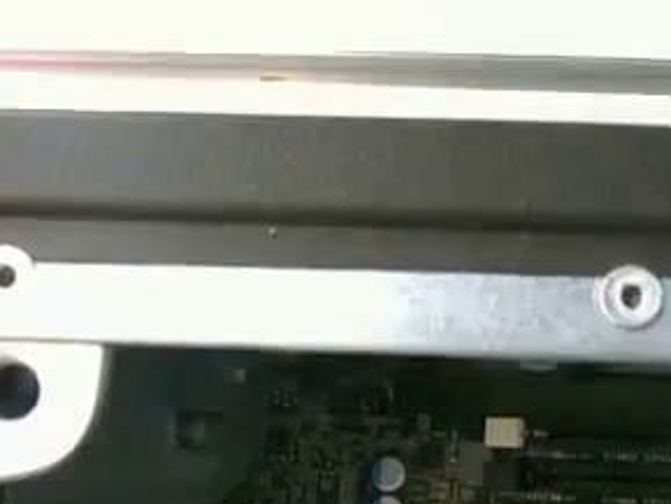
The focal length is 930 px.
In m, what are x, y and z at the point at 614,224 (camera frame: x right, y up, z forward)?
(0.022, 0.002, 0.071)

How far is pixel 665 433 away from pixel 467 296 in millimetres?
155

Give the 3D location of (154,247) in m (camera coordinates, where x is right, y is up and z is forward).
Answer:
(-0.014, 0.000, 0.077)

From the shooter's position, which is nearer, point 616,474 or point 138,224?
point 138,224

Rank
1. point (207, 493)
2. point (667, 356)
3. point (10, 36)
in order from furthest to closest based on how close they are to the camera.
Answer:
point (10, 36) → point (207, 493) → point (667, 356)

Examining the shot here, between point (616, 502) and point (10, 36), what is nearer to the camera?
point (616, 502)

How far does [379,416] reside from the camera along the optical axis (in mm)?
219

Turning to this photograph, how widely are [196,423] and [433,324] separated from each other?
0.248 ft

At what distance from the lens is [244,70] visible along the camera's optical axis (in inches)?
10.40

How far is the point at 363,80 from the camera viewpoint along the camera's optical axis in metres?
0.259

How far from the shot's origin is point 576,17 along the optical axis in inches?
9.99

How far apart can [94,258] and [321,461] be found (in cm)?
15.0

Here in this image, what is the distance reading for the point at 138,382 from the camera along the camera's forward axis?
121mm

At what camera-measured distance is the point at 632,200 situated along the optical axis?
0.231 feet

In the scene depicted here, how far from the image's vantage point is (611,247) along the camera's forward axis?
0.233 feet

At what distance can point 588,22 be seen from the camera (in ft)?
0.830

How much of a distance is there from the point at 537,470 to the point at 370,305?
0.148 metres

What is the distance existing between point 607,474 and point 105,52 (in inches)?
6.85

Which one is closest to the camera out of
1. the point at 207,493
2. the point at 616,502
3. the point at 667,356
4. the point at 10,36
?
the point at 667,356

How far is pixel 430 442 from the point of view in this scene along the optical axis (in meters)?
0.216

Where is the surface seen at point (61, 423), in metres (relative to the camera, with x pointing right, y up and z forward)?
(-0.022, -0.014, 0.078)

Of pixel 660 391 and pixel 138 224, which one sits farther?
pixel 660 391
